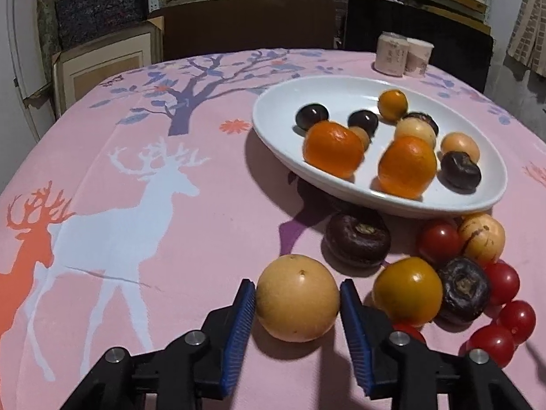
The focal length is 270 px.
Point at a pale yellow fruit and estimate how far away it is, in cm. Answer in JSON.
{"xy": [297, 298], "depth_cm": 10.6}
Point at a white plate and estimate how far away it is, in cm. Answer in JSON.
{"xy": [274, 119], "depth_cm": 24.8}
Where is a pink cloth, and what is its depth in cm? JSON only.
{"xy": [212, 203], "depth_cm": 19.4}
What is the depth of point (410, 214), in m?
0.163
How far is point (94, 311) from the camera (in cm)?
12.2
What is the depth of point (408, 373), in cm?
6.2
